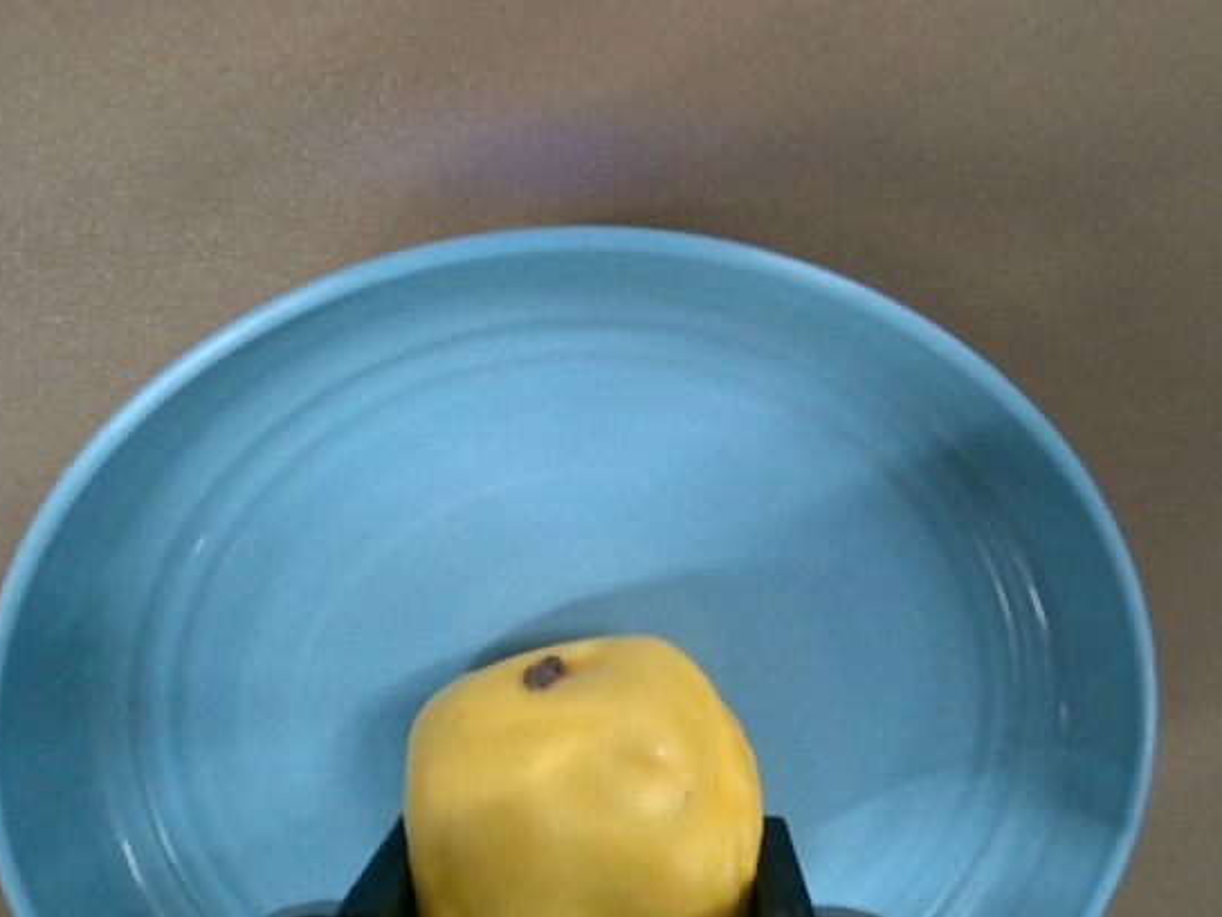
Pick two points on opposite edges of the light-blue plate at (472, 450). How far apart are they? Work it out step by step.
Actual size ~ 17.6 cm
Opposite edges: (1, 597), (1142, 597)
Apparent size = 1142 - 1 = 1141 px
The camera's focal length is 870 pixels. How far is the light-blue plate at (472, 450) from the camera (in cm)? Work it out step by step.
Depth = focal length * actual size / apparent size = 870 * 17.6 / 1141 = 13.4 cm
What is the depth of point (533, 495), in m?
0.15
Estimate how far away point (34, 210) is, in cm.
13.4
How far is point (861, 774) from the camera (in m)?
0.17
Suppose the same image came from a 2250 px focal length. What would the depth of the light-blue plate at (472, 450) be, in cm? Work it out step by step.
Depth = focal length * actual size / apparent size = 2250 * 17.6 / 1141 = 34.7 cm
